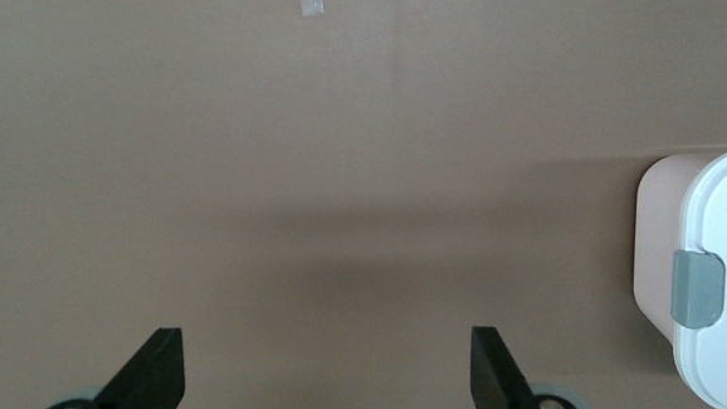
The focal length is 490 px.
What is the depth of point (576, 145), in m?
0.54
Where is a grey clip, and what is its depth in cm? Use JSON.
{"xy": [699, 273], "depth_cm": 40.5}
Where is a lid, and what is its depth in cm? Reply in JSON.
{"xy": [713, 306], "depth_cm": 40.7}
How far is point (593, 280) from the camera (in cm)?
55.7
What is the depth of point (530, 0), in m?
0.52
